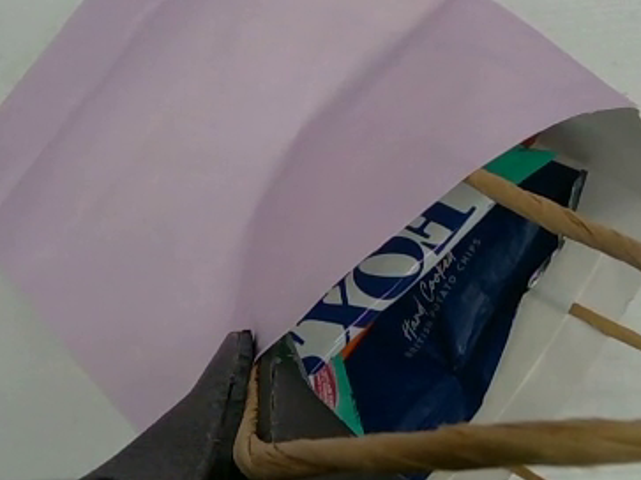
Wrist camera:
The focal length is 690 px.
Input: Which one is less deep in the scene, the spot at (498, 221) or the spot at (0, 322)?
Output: spot at (498, 221)
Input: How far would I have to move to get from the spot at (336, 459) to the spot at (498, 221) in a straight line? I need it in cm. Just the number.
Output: 15.9
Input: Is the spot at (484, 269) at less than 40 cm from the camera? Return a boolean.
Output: True
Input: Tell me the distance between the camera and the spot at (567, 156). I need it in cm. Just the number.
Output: 21.6
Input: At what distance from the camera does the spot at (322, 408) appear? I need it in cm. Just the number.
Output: 10.1
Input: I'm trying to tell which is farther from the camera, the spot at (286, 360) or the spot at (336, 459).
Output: spot at (286, 360)
